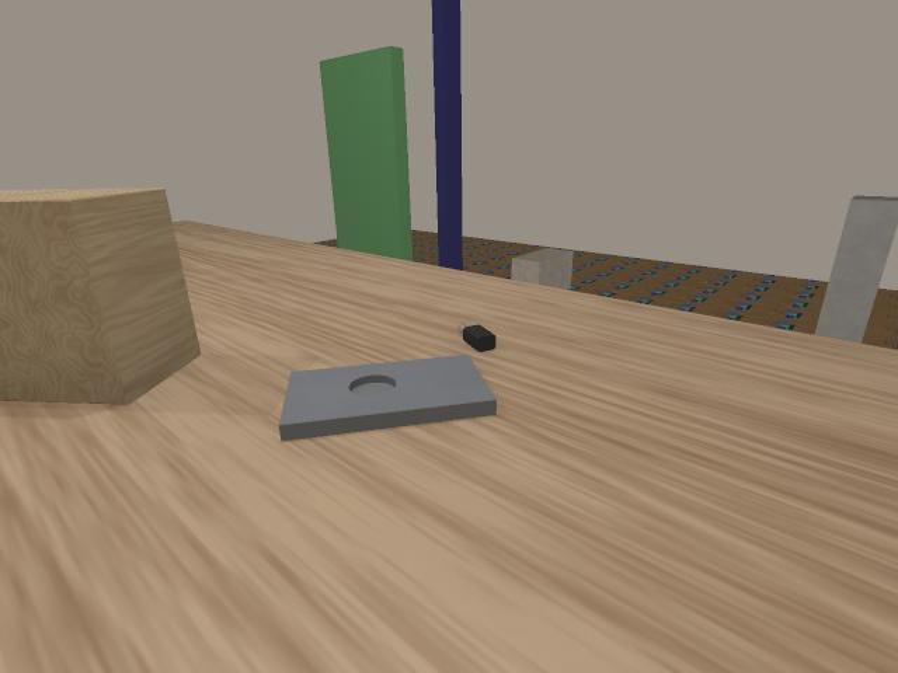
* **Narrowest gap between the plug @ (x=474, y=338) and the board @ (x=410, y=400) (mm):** 26 mm
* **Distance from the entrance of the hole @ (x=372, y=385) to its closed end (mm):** 5 mm
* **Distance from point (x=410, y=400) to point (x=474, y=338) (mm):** 102 mm
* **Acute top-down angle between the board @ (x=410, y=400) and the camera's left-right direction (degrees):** 12°
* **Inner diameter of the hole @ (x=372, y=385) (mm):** 28 mm
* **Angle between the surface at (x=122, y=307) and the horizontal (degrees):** 90°
